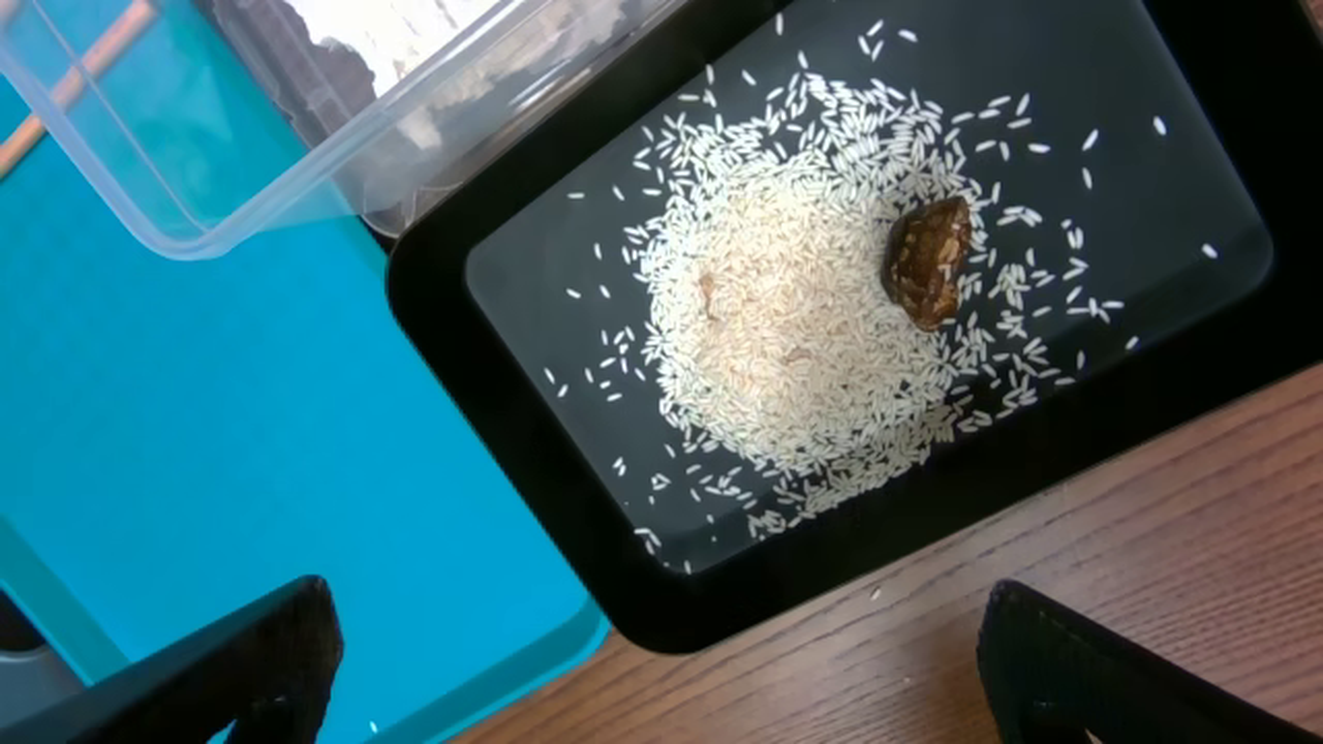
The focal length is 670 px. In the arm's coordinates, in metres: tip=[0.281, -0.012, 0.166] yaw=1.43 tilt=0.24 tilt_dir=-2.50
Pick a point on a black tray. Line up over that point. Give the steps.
Black tray: pixel (1224, 354)
Spot straight below the gripper: (735, 350)
Gap right in the image ~ 0.159 m
Gap up in the image ~ 0.009 m
Image right, in the arm's axes = (cos(yaw), sin(yaw)) = (cos(1.43), sin(1.43)) = (0.140, 0.990)
Image up, in the arm's axes = (-sin(yaw), cos(yaw)) = (-0.990, 0.140)
Move = gap right * image right + gap up * image up = 0.159 * (0.140, 0.990) + 0.009 * (-0.990, 0.140) = (0.013, 0.159) m
New position = tip + move = (0.281, -0.012) + (0.013, 0.159) = (0.294, 0.147) m
Distance to move = sqrt(0.013**2 + 0.159**2) = 0.160 m
Lined up to begin with (within 0.02 m)? 0.160 >= 0.02, so no
